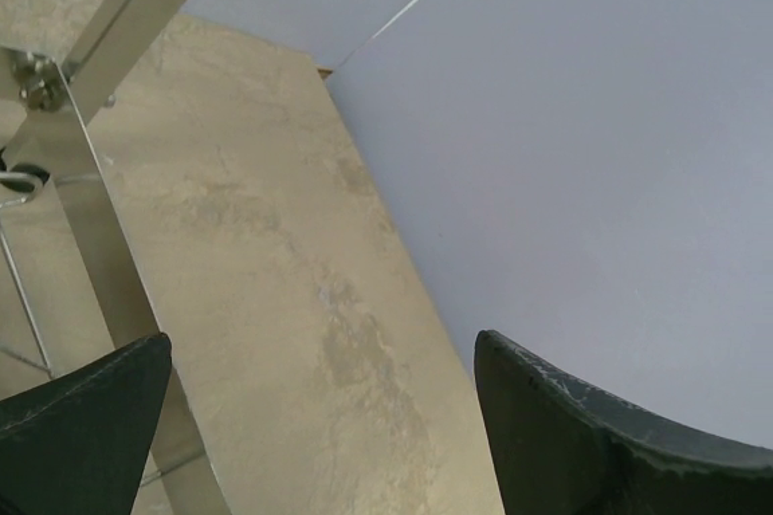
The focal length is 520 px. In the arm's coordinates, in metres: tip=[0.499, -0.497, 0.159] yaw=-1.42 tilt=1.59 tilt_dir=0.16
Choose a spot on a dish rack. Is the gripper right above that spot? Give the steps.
Dish rack: pixel (62, 95)
Where the gripper would land: (199, 413)
Offset right in the picture ≈ -0.087 m
Offset up in the picture ≈ 0.098 m
Picture right, in the arm's axes = (cos(yaw), sin(yaw)) = (cos(-1.42), sin(-1.42)) = (0.150, -0.989)
Picture up, in the arm's axes = (-sin(yaw), cos(yaw)) = (0.989, 0.150)
Move = offset right × picture right + offset up × picture up = -0.087 × (0.150, -0.989) + 0.098 × (0.989, 0.150) = (0.084, 0.101) m
New position = tip + move = (0.499, -0.497) + (0.084, 0.101) = (0.583, -0.396) m
Length of the move = √(0.084² + 0.101²) = 0.131 m
Lined up (within 0.02 m)? 0.131 ≥ 0.02, so no
